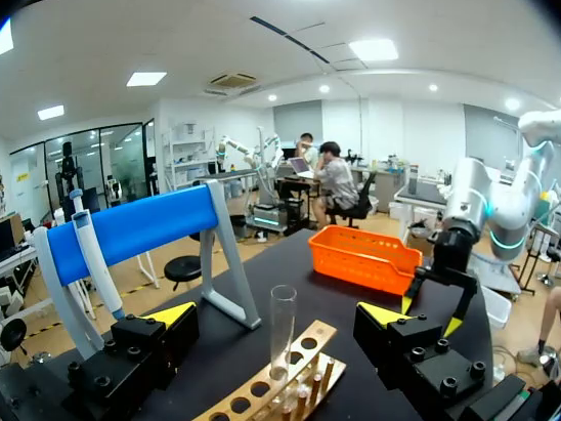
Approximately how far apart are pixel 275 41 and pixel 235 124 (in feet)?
11.280

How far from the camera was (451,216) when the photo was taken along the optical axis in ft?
1.021

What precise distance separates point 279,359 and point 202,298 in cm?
33.5

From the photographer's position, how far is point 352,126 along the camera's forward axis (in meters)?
5.003

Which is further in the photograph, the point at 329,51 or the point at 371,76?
the point at 371,76

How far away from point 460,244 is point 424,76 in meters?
3.963

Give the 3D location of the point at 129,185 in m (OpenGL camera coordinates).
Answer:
(-3.941, 0.720, -4.694)

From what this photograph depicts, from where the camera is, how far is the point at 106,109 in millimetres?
3303

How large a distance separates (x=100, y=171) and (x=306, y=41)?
5.218m

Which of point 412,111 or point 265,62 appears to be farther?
point 412,111

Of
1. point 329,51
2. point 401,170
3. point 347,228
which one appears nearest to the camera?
point 347,228

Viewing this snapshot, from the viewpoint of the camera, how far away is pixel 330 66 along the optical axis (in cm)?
308.8

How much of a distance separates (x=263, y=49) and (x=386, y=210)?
329.4 cm

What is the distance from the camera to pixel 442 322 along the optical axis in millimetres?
319

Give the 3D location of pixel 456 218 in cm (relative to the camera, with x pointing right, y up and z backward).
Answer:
(31.9, -0.8, -30.0)

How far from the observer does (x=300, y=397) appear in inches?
7.04

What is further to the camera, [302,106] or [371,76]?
[302,106]

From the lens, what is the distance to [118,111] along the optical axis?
3727 mm

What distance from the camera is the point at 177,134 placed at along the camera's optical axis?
163.86 inches

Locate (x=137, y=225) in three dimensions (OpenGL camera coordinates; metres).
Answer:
(-0.187, -0.017, -0.241)

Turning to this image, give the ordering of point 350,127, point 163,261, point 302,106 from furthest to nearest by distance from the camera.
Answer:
point 302,106
point 350,127
point 163,261

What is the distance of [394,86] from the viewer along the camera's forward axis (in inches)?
137.09

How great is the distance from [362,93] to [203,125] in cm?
386.3
